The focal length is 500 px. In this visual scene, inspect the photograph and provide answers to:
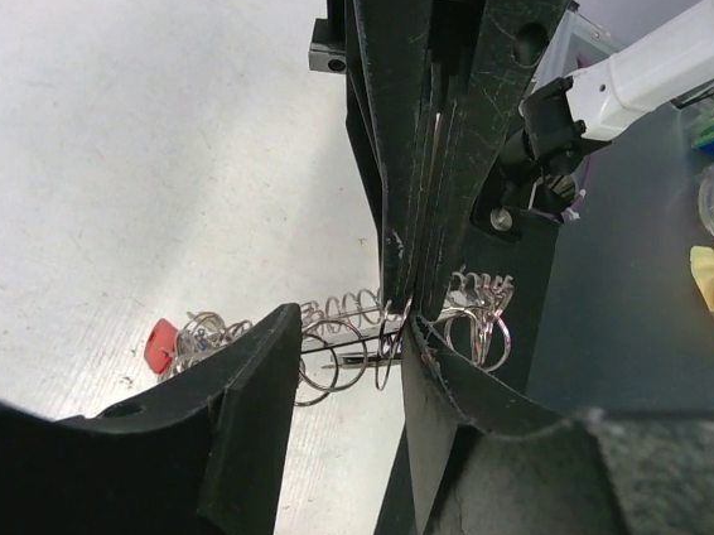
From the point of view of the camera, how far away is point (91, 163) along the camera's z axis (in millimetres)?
467

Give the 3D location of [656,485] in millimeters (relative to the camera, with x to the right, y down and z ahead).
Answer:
(19, 14, 30)

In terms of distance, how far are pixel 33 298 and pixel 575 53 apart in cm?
74.1

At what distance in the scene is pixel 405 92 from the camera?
12.1cm

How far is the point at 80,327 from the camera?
43.8 centimetres

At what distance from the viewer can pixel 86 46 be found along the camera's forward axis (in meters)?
0.486

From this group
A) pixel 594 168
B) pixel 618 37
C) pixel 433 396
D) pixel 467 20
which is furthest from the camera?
pixel 618 37

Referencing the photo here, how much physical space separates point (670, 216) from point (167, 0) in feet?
2.333

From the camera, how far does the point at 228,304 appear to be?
48.2 centimetres

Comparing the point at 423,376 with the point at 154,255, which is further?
the point at 154,255

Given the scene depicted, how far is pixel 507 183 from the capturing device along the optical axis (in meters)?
0.604

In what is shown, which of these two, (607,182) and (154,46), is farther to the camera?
(607,182)

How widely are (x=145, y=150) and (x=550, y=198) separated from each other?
475 millimetres

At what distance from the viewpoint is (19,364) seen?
1.372 feet

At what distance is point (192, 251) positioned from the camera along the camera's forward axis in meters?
0.480

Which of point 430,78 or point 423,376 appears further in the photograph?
point 430,78

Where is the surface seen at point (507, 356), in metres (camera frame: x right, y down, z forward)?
(0.169, 0.100, 0.555)

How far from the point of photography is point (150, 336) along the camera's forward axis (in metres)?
0.454

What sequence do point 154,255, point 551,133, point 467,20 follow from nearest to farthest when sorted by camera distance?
point 467,20 → point 154,255 → point 551,133

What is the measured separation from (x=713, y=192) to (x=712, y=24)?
16.83 inches

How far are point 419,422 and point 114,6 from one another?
1.857 feet

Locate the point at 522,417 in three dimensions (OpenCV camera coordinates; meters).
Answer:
(0.024, 0.022, 0.072)
